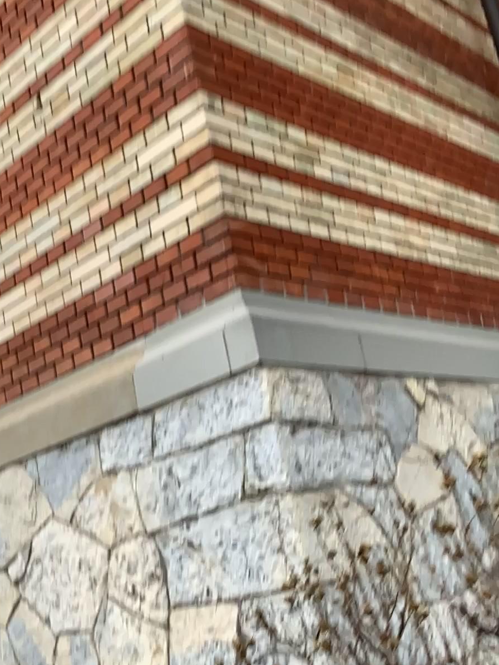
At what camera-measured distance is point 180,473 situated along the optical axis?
308 centimetres

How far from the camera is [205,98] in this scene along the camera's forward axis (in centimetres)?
339

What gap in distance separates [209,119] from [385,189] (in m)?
1.10

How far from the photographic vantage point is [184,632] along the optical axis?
3027 mm

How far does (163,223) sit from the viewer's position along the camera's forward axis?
11.1ft

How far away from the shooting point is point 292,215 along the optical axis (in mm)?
3529

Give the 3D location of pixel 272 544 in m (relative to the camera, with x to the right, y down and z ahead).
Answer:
(0.07, 0.68, 2.84)

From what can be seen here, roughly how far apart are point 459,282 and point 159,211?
5.55 feet

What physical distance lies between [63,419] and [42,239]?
843mm

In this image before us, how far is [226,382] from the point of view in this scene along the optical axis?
9.83 feet

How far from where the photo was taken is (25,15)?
407 cm

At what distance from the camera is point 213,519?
297 centimetres

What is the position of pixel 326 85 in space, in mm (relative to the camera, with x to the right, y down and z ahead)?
(343, -1103, 4066)

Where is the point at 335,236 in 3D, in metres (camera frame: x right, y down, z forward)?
(0.35, -0.39, 3.70)

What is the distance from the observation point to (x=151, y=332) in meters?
3.37

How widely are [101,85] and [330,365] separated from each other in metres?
1.51
